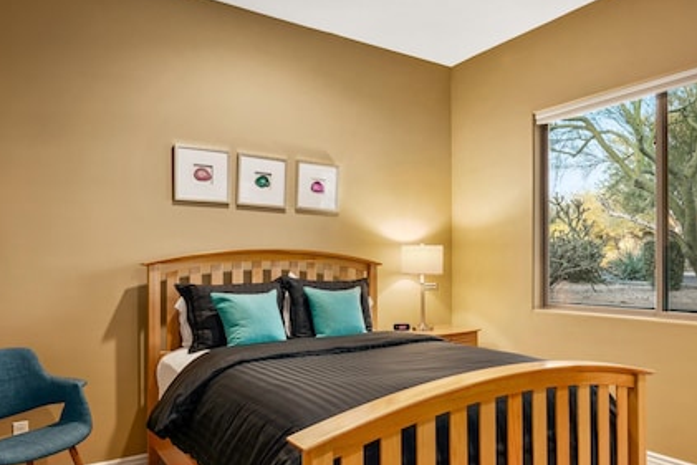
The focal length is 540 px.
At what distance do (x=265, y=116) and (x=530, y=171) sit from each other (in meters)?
1.92

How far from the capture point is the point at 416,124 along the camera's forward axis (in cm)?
444

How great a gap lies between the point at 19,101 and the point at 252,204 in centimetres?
136

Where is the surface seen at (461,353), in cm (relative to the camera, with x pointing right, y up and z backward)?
(55, -59, -257)

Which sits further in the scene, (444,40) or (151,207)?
(444,40)

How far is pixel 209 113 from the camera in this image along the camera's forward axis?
355 centimetres

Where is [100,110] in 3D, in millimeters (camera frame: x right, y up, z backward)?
(-1402, 688, -3214)

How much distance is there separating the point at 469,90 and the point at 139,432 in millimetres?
3488

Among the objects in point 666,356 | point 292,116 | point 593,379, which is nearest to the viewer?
point 593,379

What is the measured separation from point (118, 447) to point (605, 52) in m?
3.82

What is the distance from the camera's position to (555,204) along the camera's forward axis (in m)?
3.90

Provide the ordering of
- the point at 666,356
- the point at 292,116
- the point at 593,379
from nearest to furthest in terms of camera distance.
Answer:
the point at 593,379 < the point at 666,356 < the point at 292,116

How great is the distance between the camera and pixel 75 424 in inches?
101

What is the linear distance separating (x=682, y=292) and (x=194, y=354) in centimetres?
284

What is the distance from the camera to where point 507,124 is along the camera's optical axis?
4099mm

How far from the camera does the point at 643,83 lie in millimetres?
3199

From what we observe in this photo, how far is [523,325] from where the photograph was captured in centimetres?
388

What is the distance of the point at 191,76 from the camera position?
3.50 metres

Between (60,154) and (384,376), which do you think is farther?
(60,154)

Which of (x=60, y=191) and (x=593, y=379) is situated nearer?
(x=593, y=379)

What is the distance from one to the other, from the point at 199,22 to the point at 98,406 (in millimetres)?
2392

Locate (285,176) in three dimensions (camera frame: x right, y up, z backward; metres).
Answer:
(-0.42, 0.38, -3.77)

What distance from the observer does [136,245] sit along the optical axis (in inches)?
128
